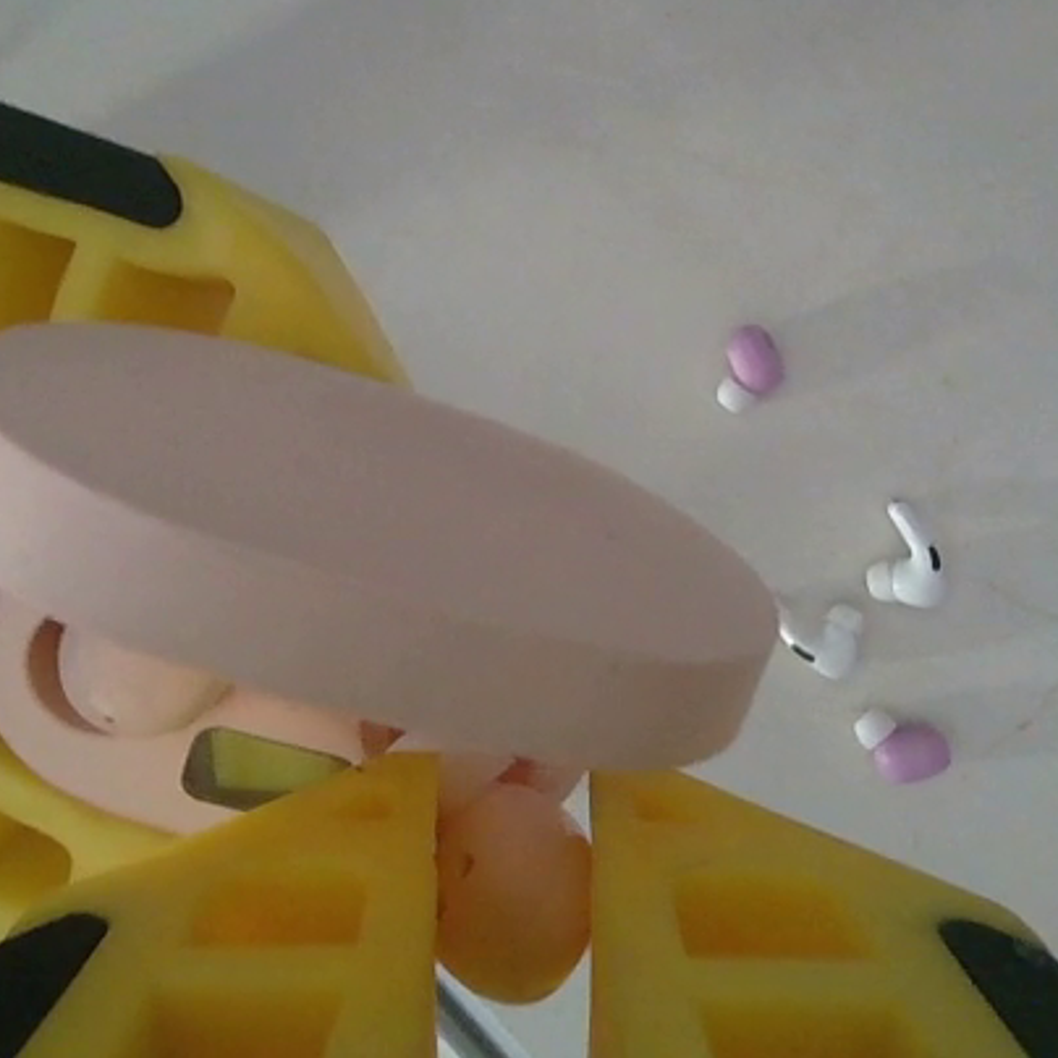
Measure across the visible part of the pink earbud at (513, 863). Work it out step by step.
Physical size: about 1.8 cm
Edges: (513, 784), (513, 1004)
Apparent size = 1004 - 784 = 220 px
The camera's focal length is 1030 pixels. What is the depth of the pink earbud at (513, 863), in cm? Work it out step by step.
Distance from the camera = focal length * physical size / apparent size = 1030 * 1.8 / 220 = 8.4 cm
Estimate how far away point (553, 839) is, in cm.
8.7
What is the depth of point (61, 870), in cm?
10.0
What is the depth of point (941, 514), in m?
0.317
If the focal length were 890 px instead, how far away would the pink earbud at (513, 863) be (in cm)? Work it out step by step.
Distance from the camera = focal length * physical size / apparent size = 890 * 1.8 / 220 = 7.3 cm
